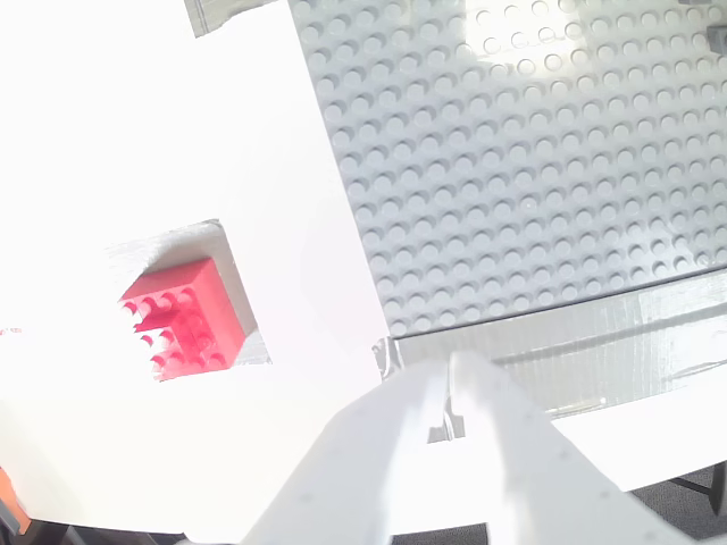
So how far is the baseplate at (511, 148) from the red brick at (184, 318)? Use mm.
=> My estimate is 111 millimeters.
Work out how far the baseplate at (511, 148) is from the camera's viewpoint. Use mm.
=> It's 173 millimeters away.
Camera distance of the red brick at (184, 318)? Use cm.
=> Looks like 18.2 centimeters.
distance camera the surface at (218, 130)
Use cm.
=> About 17.7 centimeters from the camera.
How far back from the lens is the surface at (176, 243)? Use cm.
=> Depth: 19.4 centimeters.
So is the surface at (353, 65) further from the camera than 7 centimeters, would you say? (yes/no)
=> yes
